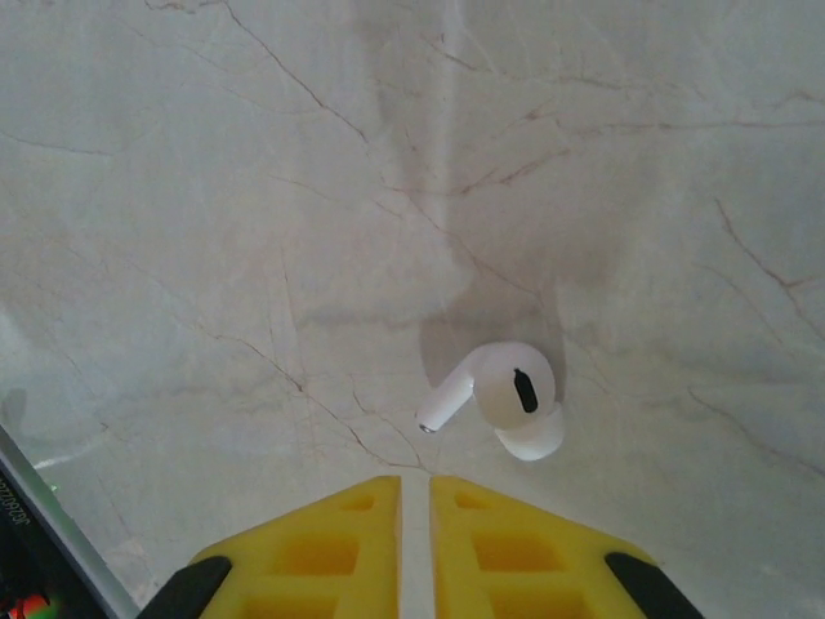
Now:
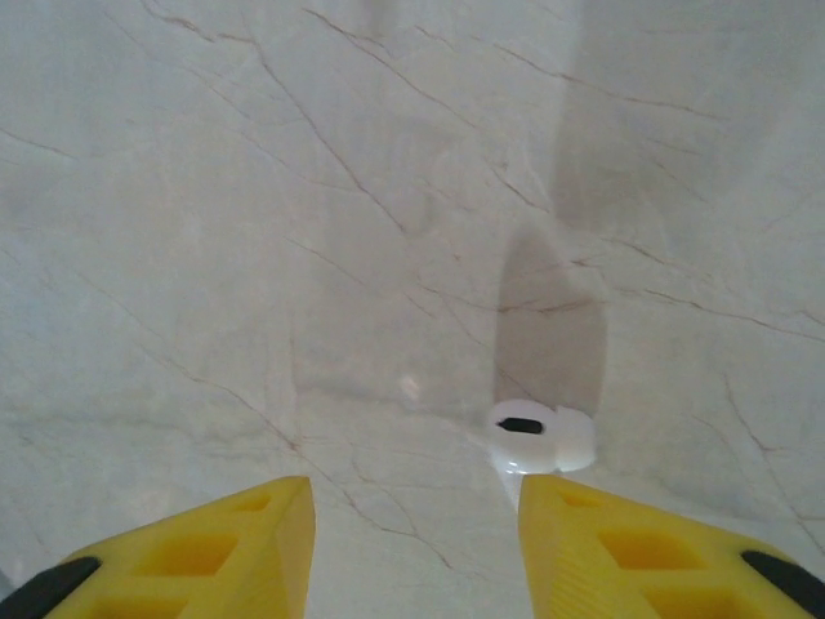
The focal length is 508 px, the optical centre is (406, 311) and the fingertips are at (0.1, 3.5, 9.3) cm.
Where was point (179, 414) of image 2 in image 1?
[208, 375]
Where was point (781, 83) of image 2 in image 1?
out of view
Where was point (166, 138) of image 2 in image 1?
[172, 113]
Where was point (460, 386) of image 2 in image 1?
[437, 285]
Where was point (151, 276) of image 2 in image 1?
[173, 245]
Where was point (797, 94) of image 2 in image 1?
out of view
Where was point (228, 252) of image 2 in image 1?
[227, 203]
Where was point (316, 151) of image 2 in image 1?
[282, 83]
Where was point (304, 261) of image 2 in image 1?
[286, 193]
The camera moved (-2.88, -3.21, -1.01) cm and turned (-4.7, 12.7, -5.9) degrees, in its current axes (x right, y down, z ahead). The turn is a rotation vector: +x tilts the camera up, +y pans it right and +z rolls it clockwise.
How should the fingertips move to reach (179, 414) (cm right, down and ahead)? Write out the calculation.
In image 1: (208, 375)
Lens distortion: small
Corrected for the turn = (208, 375) rotated by (4.7, -12.7, 5.9) degrees = (61, 309)
Parallax in x = 61 − 179 = -118 px
Pixels from centre = 61 − 406 = -345 px
Depth = (focal length × move right − pixels from centre × move ahead) / parallax = (508 × (-2.88) − (-345) × (-1.01)) / (-118) = (-1463.04 − 348.45) / (-118) = -1811.49 / (-118) = 15.4 cm
Right of the camera = (x − centre x) × depth / focal length = (179 − 406) × 15.4 / 508 = -6.9 cm
Down from the camera = (y − centre y) × depth / focal length = (414 − 311) × 15.4 / 508 = 3.1 cm
From the fingertips = (right, down, depth) − fingertips = (-6.9, 3.1, 15.4) − (0.1, 3.5, 9.3) = (-7.0, -0.4, 6.1) cm
Would closing now pinch that exact spot? no
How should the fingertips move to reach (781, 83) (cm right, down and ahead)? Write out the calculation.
In image 1: out of view, so can't triangulate
Depth by eye ≈ 8.5 cm
Right of the camera = (x − centre x) × depth / focal length = (781 − 406) × 8.5 / 508 = 6.3 cm
Down from the camera = (y − centre y) × depth / focal length = (83 − 311) × 8.5 / 508 = -3.8 cm
From the fingertips = (right, down, depth) − fingertips = (6.3, -3.8, 8.5) − (0.1, 3.5, 9.3) = (6.2, -7.3, -0.8) cm
Would closing now pinch that exact spot? no
